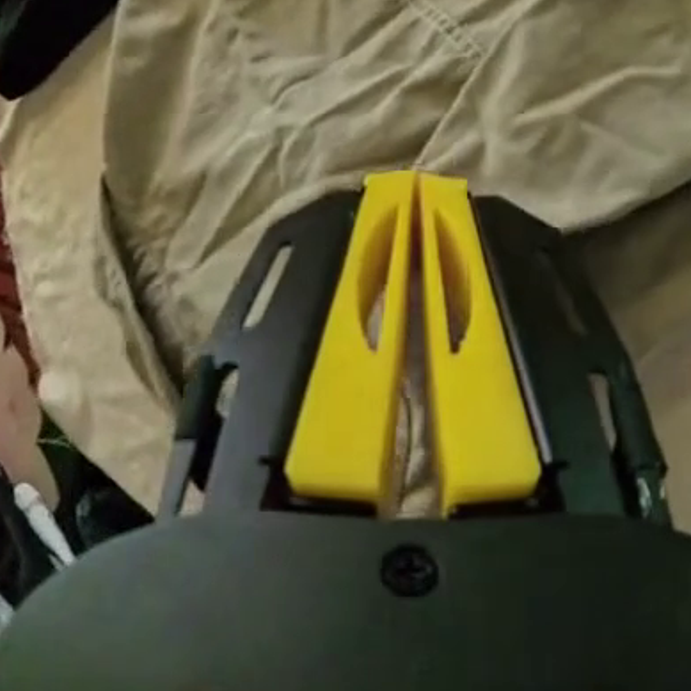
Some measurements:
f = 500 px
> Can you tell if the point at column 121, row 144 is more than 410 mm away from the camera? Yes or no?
No.
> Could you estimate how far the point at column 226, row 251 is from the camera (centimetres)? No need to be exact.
27 cm from the camera.
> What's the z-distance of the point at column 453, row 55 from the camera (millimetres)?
Depth: 230 mm.
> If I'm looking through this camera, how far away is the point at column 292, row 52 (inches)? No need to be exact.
Around 10 in.
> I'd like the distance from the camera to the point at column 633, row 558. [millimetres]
53 mm or so.
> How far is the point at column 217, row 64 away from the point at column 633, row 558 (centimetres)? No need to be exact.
Estimated: 33 cm.
